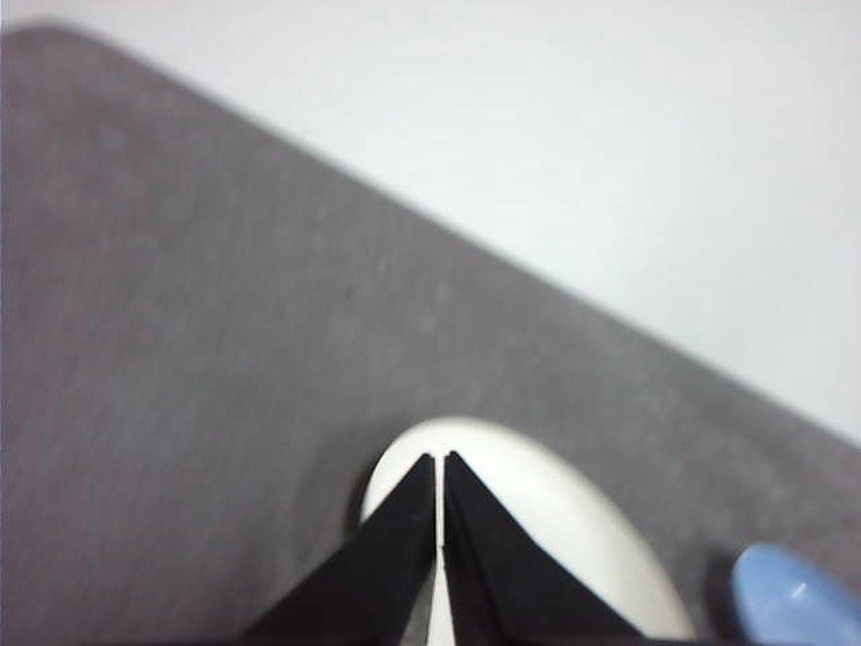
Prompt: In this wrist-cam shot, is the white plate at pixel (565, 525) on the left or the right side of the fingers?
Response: right

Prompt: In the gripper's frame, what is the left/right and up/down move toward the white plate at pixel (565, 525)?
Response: right by 7.8 centimetres; down by 18.3 centimetres

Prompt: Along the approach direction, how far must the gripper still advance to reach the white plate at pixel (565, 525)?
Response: 21.2 centimetres

